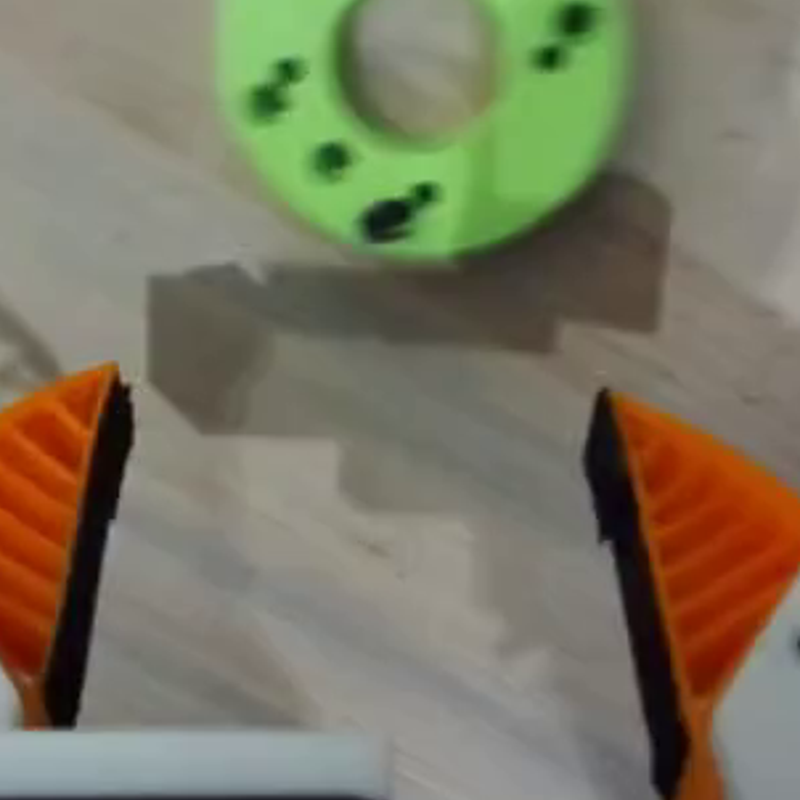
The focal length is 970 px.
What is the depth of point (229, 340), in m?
0.263
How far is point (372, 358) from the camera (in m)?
0.259
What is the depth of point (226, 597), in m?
0.294
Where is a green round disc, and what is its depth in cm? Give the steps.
Pixel: (409, 197)
Endpoints: (218, 82), (629, 82)
Span in the image = 629 − 218 = 411 px
Actual span ≈ 9.0 cm
Distance from the camera = focal length × actual span / span in the image = 970 × 9.0 / 411 = 21.2 cm
